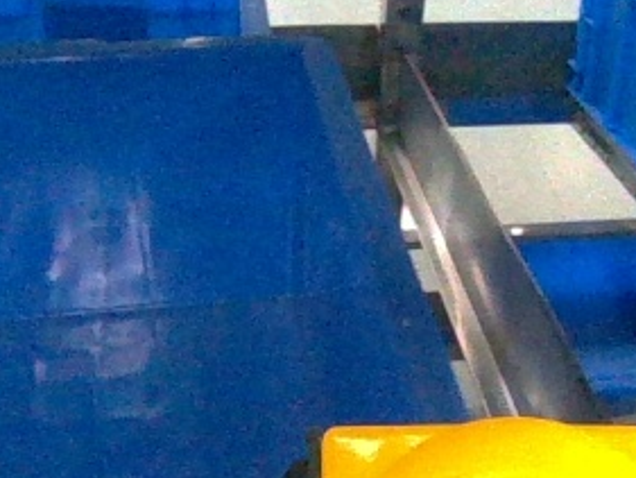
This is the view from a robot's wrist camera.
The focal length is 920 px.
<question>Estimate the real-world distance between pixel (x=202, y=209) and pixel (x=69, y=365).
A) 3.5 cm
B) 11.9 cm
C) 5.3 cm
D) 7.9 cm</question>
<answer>B</answer>
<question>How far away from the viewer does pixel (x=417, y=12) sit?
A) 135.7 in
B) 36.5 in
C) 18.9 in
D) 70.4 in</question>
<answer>B</answer>
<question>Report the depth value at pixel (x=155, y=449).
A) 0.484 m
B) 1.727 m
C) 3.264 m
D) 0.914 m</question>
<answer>A</answer>
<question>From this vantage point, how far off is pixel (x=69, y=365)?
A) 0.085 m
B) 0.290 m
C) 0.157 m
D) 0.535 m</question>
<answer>D</answer>
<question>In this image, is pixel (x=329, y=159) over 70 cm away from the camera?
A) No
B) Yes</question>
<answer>A</answer>
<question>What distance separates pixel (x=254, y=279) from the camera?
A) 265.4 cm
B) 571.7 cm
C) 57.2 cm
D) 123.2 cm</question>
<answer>C</answer>
